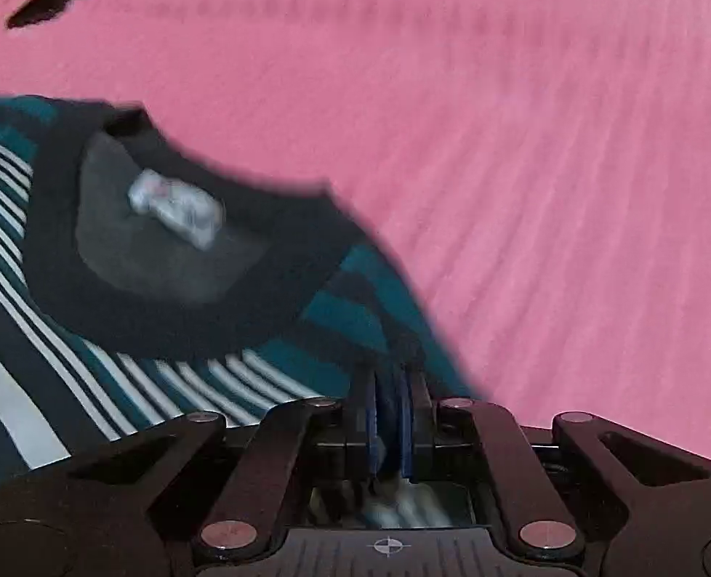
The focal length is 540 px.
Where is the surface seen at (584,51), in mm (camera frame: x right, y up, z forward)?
(160, 166, 335)

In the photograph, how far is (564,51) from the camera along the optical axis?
0.335 meters

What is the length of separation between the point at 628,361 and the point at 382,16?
297 mm

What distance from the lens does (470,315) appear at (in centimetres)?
21.5

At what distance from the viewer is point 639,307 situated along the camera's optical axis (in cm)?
21.2

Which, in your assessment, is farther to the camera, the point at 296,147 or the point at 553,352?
the point at 296,147

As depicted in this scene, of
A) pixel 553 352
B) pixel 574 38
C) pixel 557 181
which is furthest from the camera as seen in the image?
pixel 574 38

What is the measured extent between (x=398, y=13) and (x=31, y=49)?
12.37 inches

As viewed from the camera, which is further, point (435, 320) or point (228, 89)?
point (228, 89)

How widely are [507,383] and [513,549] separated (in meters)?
0.142

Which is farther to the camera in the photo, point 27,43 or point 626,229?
point 27,43

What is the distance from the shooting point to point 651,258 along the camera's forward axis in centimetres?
22.8

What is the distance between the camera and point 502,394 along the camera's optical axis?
193mm

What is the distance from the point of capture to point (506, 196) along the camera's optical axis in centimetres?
25.2

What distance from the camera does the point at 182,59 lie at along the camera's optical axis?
0.342 m

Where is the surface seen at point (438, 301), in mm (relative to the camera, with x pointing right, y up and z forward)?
(33, -6, 219)

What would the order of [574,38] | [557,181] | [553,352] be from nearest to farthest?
1. [553,352]
2. [557,181]
3. [574,38]

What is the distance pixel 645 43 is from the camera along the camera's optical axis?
0.347 metres

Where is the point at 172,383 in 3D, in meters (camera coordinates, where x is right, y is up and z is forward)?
(-0.061, -0.032, 0.173)

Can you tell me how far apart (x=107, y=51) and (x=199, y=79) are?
108 mm

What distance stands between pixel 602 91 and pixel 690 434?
226 mm

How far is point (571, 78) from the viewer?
31.4cm

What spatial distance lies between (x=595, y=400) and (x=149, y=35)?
387 mm
